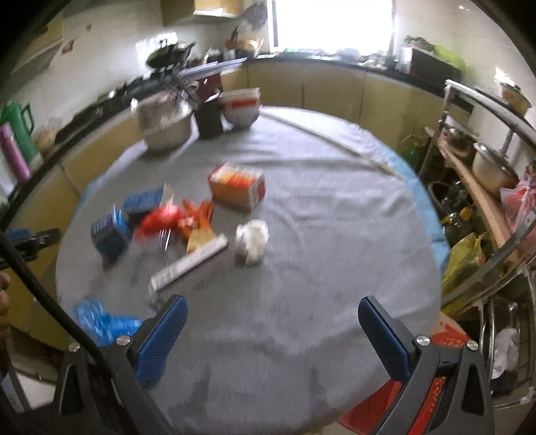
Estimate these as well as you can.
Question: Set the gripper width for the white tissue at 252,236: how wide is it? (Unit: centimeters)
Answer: Around 4.0 centimeters, I'd say.

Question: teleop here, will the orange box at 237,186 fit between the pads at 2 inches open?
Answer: No.

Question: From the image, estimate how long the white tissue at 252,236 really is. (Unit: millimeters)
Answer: Probably 60 millimeters.

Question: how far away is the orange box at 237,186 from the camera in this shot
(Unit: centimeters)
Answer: 29.8 centimeters, roughly.

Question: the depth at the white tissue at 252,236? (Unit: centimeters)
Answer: That's 25.9 centimeters.

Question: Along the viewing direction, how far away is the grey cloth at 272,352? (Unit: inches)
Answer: It's 7.8 inches away.

